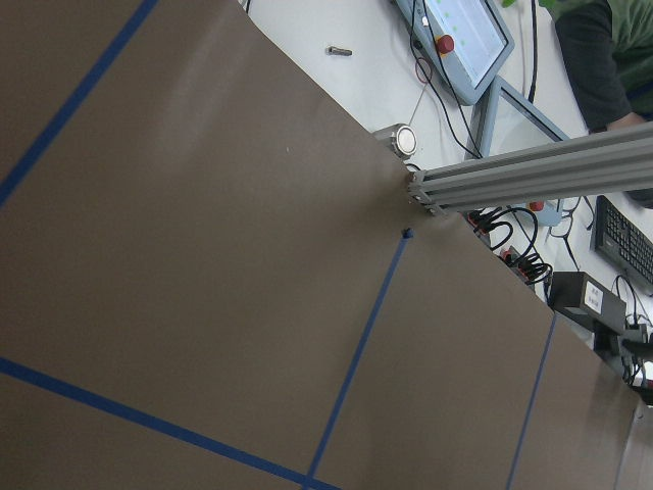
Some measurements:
> Are the camera and pixel <456, 91> separated by more than 20 inches? Write 1 for yes and 0 for no.
1
> Are the camera and pixel <132, 173> separated by more than 40 inches? Write 1 for yes and 0 for no.
0
> Are the camera and pixel <585, 321> separated by more than 100 inches? Write 1 for yes and 0 for no.
0
> Are the camera and pixel <643, 419> separated by more than 30 inches? Write 1 for yes and 0 for no.
1
> Are the camera and pixel <542, 78> separated by more than 20 inches? Write 1 for yes and 0 for no.
1
> Are the camera and pixel <466, 350> separated by more than 10 inches? Write 1 for yes and 0 for no.
1
